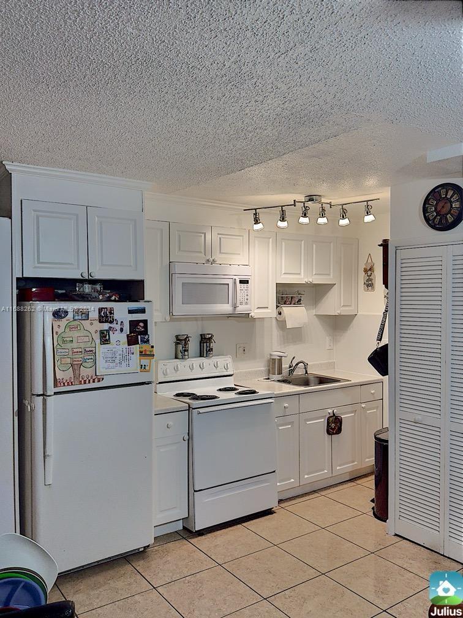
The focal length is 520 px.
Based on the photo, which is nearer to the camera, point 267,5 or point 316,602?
point 267,5

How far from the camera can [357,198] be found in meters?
4.21

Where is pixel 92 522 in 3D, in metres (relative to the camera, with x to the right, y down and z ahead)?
(-0.82, 1.26, 3.06)

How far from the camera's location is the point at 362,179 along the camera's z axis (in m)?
3.44

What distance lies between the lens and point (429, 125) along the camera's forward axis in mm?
2344

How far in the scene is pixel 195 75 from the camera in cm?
178

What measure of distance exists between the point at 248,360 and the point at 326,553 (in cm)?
184

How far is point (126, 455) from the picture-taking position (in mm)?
3193

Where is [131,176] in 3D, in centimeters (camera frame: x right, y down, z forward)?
(-62, -82, 321)

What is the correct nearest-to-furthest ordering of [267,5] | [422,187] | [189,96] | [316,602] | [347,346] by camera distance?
1. [267,5]
2. [189,96]
3. [316,602]
4. [422,187]
5. [347,346]

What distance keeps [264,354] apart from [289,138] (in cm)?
263

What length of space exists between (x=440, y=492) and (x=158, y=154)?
2.62m

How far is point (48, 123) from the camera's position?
2266 mm

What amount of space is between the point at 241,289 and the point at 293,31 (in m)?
2.83

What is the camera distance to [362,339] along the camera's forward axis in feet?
16.7

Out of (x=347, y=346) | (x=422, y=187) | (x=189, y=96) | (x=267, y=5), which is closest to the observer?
(x=267, y=5)

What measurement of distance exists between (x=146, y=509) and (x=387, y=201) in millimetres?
2970

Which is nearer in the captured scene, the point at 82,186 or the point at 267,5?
the point at 267,5

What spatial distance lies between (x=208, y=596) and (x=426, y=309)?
212cm

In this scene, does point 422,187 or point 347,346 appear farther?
point 347,346

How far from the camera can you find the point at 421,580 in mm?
2951

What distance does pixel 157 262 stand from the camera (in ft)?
12.6

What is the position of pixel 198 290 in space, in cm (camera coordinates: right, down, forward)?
(-26, -14, 400)
